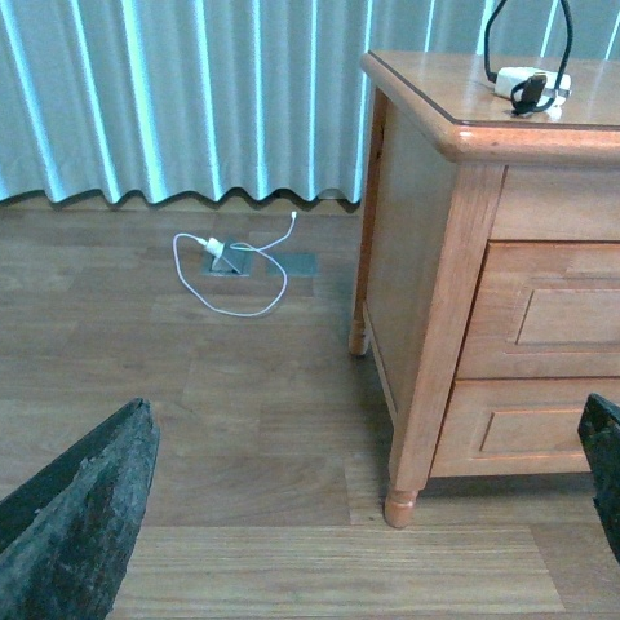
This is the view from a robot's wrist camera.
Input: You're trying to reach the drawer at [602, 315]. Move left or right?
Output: Right.
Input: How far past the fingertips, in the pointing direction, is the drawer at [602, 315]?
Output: Approximately 327 mm.
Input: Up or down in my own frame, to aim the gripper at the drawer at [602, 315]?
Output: Down.
